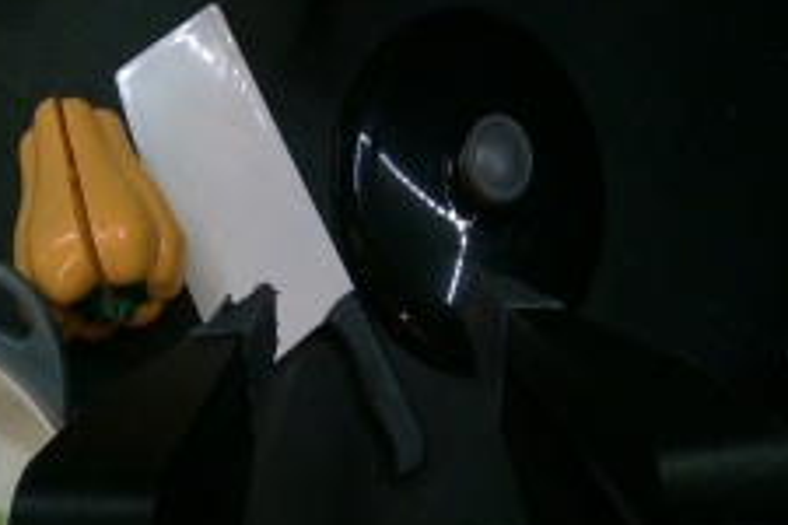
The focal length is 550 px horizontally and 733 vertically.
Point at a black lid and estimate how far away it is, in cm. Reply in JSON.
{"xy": [474, 176], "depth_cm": 19.7}
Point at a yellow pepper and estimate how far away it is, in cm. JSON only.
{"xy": [85, 211], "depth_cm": 16.1}
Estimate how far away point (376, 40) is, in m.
0.223
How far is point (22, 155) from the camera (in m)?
0.179
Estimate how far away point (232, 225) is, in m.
0.204
